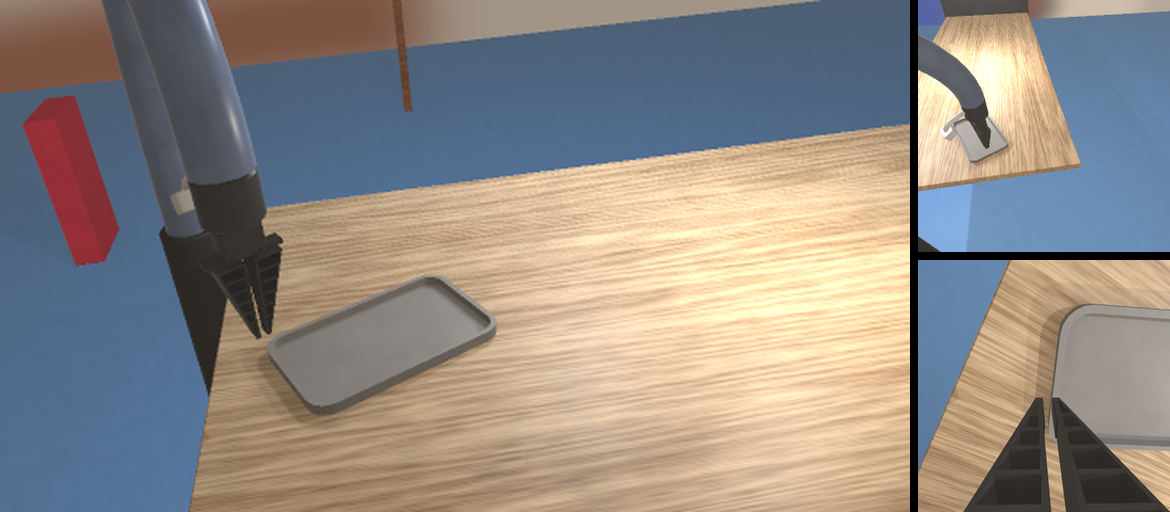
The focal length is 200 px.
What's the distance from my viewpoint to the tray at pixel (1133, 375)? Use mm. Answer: 222
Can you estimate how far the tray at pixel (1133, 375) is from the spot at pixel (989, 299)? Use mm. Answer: 982
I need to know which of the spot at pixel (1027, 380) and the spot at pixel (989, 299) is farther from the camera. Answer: spot at pixel (989, 299)
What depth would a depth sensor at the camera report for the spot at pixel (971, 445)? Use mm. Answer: 256
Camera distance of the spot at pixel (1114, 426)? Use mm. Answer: 251
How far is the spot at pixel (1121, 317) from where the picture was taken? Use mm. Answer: 194
